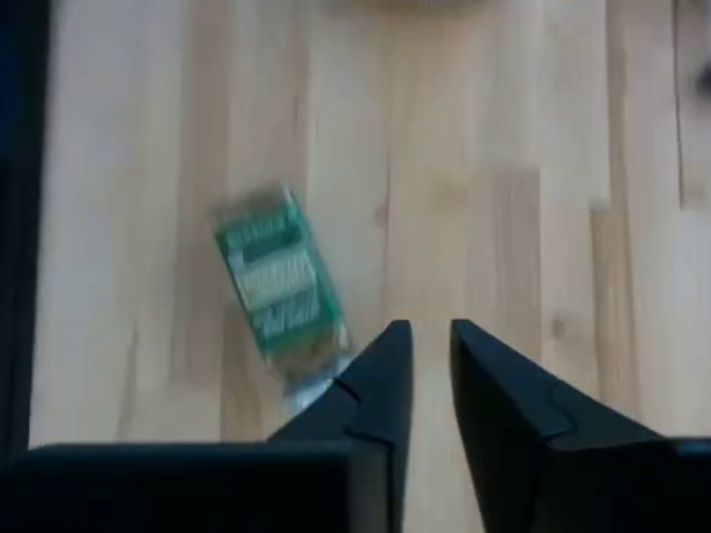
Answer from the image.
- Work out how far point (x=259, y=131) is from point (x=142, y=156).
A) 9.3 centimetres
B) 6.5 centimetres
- B
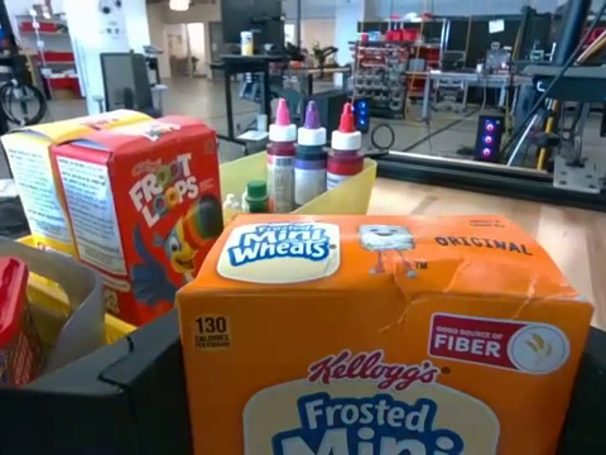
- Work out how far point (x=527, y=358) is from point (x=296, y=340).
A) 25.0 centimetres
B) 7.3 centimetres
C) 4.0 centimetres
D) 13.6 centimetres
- C
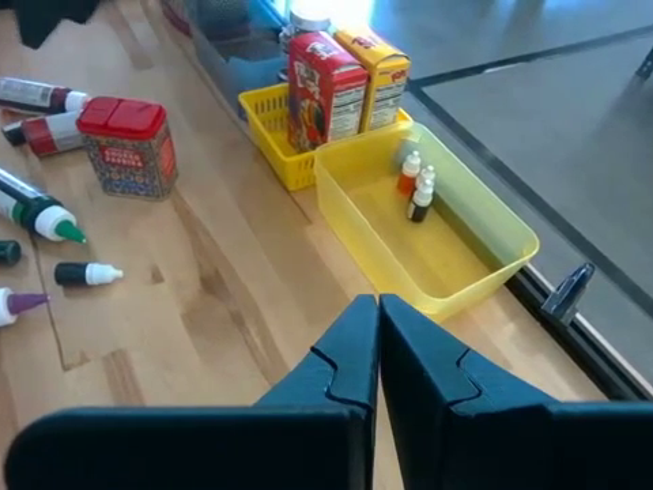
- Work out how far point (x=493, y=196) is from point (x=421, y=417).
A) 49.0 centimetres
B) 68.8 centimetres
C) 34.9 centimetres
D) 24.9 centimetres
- C
